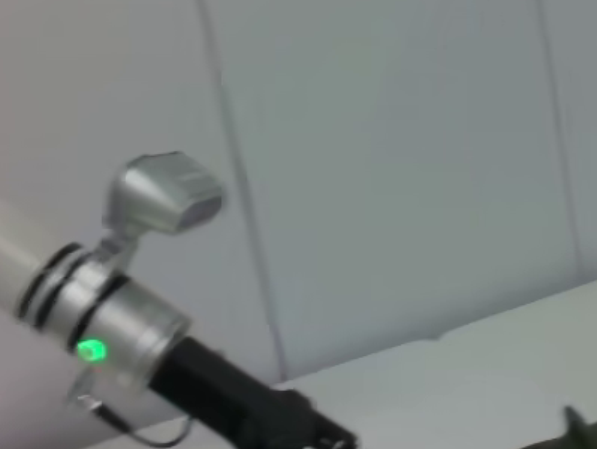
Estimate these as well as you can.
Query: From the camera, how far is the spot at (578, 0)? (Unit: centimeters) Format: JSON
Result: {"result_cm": 100.4}
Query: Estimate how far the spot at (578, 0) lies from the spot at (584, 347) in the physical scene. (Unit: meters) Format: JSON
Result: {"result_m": 0.410}
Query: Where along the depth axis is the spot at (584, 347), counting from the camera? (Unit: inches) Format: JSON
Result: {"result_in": 32.8}
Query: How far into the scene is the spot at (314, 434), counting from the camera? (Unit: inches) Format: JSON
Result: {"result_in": 22.2}
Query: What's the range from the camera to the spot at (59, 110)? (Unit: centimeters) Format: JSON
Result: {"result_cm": 82.2}
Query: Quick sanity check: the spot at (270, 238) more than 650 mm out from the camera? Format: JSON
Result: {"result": true}
